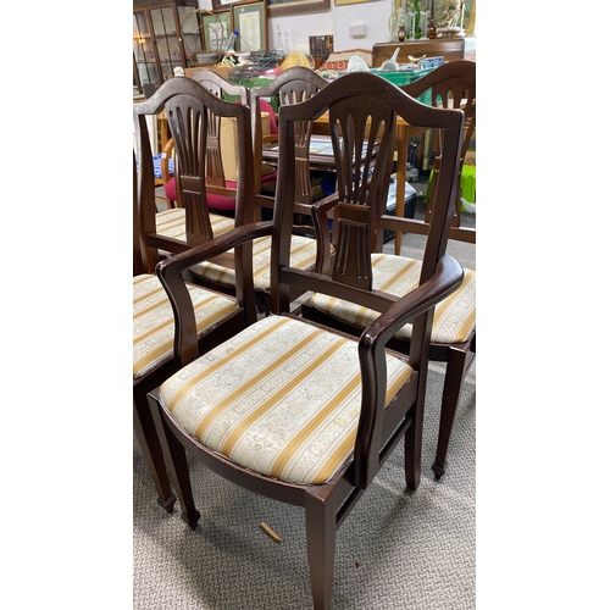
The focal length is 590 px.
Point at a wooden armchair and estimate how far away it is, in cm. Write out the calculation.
Pixel: (408, 270)
Edge pixels: (437, 475), (444, 65)
Size in pixels = sqrt((444 - 437)^2 + (475 - 65)^2) = 410 px
Physical size: about 99.2 cm
Distance from the camera = focal length * physical size / size in pixels = 590 * 99.2 / 410 = 142.8 cm
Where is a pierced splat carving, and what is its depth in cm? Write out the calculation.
Pixel: (359, 186)
Edge pixels: (354, 286), (364, 107)
Size in pixels = sqrt((364 - 354)^2 + (286 - 107)^2) = 179 px
Physical size: about 37.4 cm
Distance from the camera = focal length * physical size / size in pixels = 590 * 37.4 / 179 = 123.3 cm
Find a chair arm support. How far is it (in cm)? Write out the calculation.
Pixel: (378, 365)
Edge pixels: (356, 484), (444, 255)
Size in pixels = sqrt((444 - 356)^2 + (484 - 255)^2) = 245 px
Physical size: about 43.0 cm
Distance from the camera = focal length * physical size / size in pixels = 590 * 43.0 / 245 = 103.6 cm
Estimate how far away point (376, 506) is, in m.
1.419
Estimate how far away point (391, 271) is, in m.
1.508
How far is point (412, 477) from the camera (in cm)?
141.0
